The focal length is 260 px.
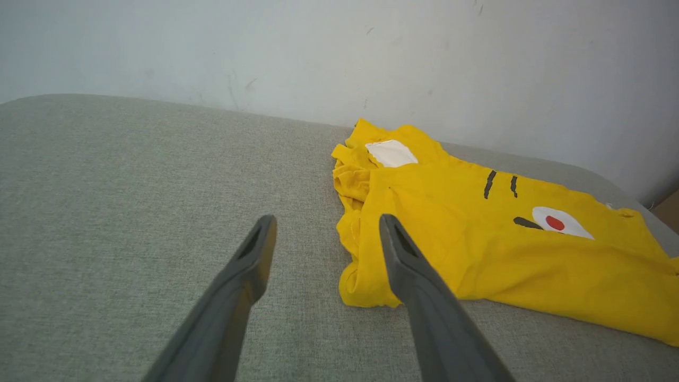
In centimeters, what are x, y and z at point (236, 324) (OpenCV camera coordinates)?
(-2.6, 3.6, 6.6)

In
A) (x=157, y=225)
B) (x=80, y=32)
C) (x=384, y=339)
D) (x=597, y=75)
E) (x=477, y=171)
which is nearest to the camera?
(x=384, y=339)

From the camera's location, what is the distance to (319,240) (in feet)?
0.72

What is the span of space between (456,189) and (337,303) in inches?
8.35

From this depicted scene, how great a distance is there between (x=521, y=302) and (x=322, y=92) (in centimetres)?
45.9

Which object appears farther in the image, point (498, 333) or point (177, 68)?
point (177, 68)

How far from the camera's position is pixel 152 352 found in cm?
14.3

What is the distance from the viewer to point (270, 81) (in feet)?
1.66

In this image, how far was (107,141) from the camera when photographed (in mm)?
274

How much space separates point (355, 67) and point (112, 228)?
1.461 feet

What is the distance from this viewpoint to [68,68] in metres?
0.46

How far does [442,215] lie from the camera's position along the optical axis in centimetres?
23.9

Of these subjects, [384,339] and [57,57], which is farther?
[57,57]

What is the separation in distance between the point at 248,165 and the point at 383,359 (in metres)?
0.22

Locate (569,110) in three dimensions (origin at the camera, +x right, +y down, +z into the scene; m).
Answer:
(0.531, -0.168, 0.587)

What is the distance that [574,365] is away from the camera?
18.8 centimetres

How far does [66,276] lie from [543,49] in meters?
0.74

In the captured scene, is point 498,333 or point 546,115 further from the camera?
point 546,115

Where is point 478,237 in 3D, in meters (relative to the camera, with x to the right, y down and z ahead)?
(0.122, 0.047, 0.230)

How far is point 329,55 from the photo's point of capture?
47.9cm

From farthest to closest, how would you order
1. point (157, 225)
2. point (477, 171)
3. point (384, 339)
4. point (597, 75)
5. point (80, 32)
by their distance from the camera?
point (597, 75) > point (80, 32) > point (477, 171) > point (157, 225) > point (384, 339)

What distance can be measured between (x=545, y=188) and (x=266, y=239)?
41.8 cm

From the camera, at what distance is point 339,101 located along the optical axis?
540 mm
